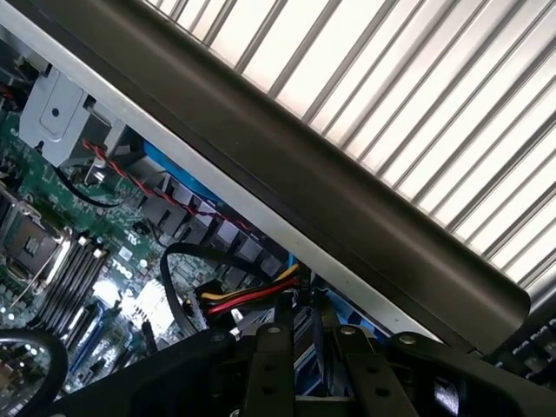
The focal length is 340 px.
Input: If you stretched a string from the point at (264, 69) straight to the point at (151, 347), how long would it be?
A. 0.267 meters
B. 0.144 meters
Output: A. 0.267 meters
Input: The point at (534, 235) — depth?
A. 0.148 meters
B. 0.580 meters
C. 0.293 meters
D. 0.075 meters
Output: C. 0.293 meters
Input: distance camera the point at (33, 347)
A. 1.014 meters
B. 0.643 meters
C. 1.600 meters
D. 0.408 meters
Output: D. 0.408 meters
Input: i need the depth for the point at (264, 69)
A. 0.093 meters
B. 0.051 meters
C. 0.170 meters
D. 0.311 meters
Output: D. 0.311 meters
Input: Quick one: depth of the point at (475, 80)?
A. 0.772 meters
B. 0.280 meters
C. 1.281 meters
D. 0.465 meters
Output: B. 0.280 meters
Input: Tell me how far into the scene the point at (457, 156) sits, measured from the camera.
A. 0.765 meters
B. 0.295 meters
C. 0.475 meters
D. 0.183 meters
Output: B. 0.295 meters
